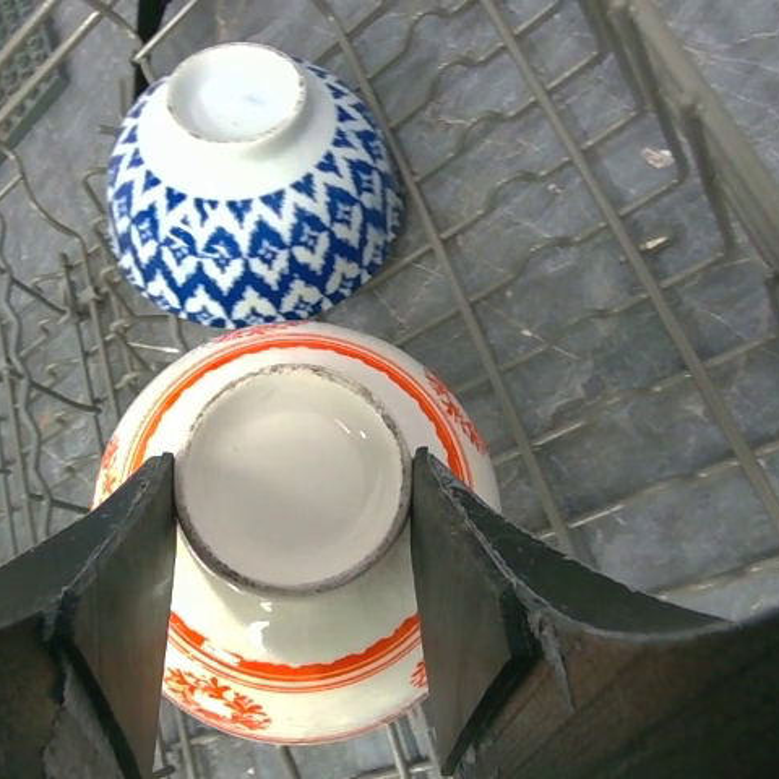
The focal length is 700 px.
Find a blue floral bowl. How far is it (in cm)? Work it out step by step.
Location: (253, 198)
Opposite edges: (109, 200), (390, 165)
Size in pixels = √((390 - 109)² + (200 - 165)²) = 283 px
Real size ≈ 10.0 cm
Depth = focal length · real size / size in pixels = 700 · 10.0 / 283 = 24.7 cm
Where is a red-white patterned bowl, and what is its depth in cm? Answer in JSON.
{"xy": [291, 664], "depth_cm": 14.7}
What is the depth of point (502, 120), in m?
0.263
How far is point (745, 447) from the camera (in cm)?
20.0
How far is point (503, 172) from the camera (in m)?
0.262
